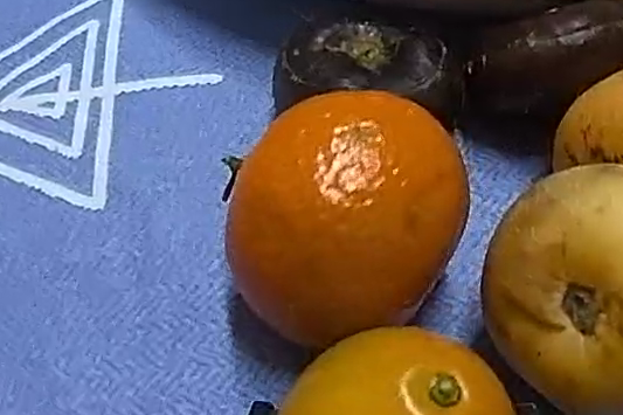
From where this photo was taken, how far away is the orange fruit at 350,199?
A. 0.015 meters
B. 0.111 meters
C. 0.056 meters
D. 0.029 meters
B

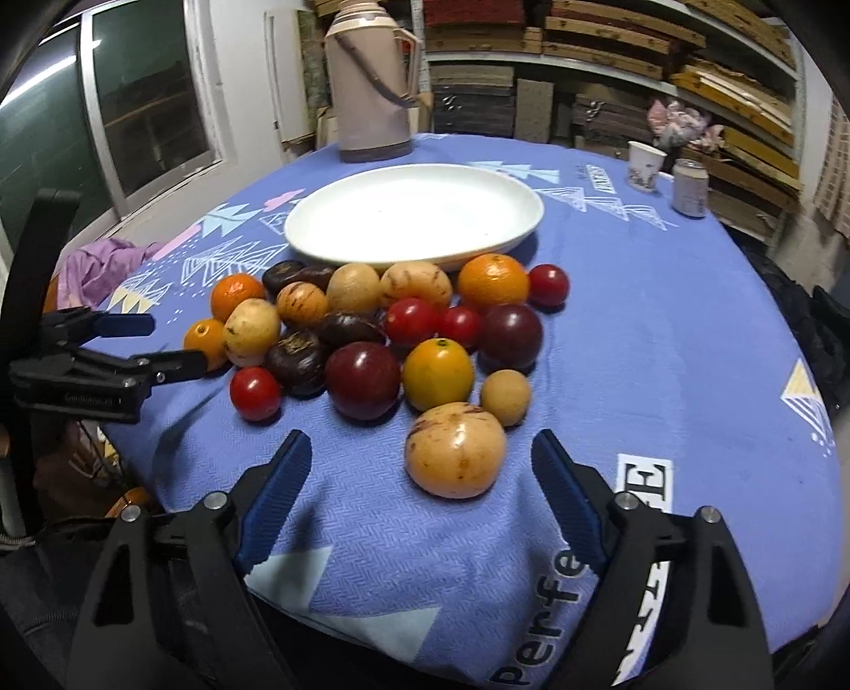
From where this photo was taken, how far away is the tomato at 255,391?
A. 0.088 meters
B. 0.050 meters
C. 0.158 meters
C

